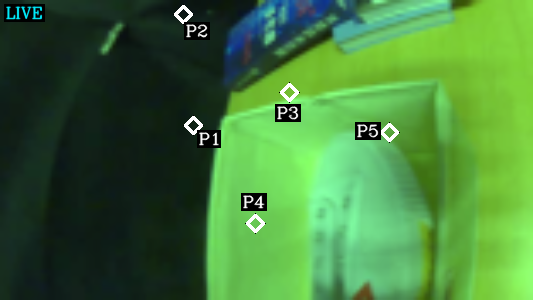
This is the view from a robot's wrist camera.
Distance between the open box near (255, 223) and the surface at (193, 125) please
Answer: The 3D distance between the open box near (255, 223) and the surface at (193, 125) comes to 0.73 metres.
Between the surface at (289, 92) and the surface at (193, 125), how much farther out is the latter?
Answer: The surface at (193, 125) is more remote from the camera than the surface at (289, 92) by 0.48 metres.
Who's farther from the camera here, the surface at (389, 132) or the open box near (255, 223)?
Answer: When the surface at (389, 132) and the open box near (255, 223) are compared by camera distance, the farther is the open box near (255, 223).
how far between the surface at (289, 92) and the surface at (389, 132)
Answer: The straight-line distance between the surface at (289, 92) and the surface at (389, 132) is 0.27 metres.
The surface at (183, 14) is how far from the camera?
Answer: The surface at (183, 14) sits 0.90 metres from the camera.
